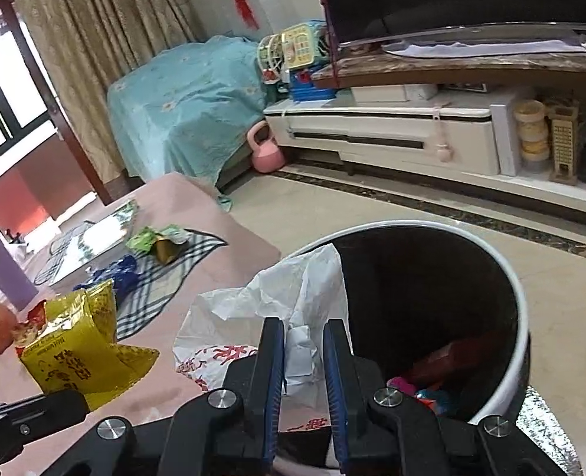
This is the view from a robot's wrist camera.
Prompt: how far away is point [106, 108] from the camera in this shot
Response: Measured from the camera, point [106, 108] is 7.0 feet away.

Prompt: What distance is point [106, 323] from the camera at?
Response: The z-distance from the camera to point [106, 323] is 0.5 feet.

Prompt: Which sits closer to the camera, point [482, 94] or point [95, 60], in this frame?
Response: Between point [482, 94] and point [95, 60], the lens is nearest to point [482, 94].

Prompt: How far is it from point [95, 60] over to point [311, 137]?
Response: The distance from point [95, 60] to point [311, 137] is 5.5 feet.

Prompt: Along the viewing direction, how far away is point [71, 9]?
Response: From the lens, point [71, 9] is about 5.8 feet away.

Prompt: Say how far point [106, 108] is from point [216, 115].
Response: From point [106, 108] to point [216, 115] it is 3.5 feet.

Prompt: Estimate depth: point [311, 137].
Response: The distance from the camera to point [311, 137] is 5.0 feet.

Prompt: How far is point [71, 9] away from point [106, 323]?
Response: Going straight from point [71, 9] to point [106, 323] covers 8.7 feet.

